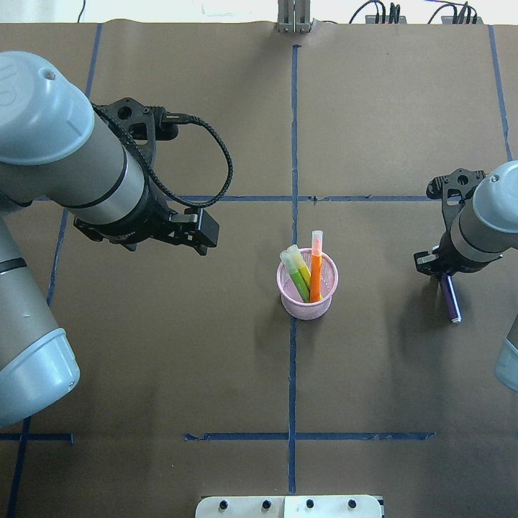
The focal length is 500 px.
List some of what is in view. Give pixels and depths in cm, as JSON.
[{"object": "aluminium frame post", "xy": [293, 16], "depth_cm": 99.2}]
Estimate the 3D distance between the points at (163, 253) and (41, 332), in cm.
49.1
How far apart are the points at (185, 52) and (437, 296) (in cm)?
69.0
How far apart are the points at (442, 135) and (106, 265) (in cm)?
64.8
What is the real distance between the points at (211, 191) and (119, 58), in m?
0.350
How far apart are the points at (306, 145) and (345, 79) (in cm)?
16.9
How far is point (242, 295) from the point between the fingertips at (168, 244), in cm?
22.5
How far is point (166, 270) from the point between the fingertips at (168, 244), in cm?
22.9
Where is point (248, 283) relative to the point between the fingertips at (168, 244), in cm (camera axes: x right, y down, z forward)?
7.7, 5.8, 20.9
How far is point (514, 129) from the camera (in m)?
0.949
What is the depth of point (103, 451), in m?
0.745
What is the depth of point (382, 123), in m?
0.956
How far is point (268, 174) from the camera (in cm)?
91.4
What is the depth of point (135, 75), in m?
0.989
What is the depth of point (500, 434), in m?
0.761
